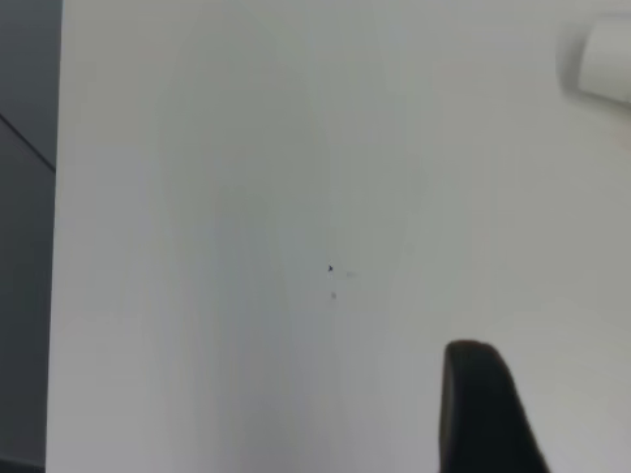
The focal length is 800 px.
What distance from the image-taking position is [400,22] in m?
0.674

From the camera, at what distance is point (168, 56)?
27.27 inches

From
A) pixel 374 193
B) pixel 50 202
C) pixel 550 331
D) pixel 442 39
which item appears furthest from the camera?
pixel 50 202

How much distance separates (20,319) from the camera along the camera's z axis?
1.128m

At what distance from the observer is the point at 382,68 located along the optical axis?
660 mm

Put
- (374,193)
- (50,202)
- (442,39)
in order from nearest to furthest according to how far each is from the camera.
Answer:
(374,193) → (442,39) → (50,202)

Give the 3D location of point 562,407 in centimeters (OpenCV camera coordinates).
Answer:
(16.5, 11.4, 54.1)

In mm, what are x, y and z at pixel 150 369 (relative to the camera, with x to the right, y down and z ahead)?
(-121, 98, 590)

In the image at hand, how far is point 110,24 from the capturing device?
0.714 meters

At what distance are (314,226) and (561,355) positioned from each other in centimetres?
20.1

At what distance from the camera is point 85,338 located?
23.85 inches

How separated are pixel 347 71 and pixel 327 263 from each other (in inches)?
6.76

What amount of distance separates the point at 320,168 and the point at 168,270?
0.143 metres

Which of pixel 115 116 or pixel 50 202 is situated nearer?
pixel 115 116

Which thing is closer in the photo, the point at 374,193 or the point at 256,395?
the point at 256,395

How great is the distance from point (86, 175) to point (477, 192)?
0.317m

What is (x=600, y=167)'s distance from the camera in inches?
23.69

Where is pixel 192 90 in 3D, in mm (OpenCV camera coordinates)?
(-105, -125, 677)

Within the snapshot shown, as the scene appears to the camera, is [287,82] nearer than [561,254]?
No

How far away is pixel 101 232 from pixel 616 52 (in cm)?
41.0

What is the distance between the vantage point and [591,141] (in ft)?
2.004

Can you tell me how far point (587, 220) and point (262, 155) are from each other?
254 millimetres

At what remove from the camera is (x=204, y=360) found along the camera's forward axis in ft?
1.925
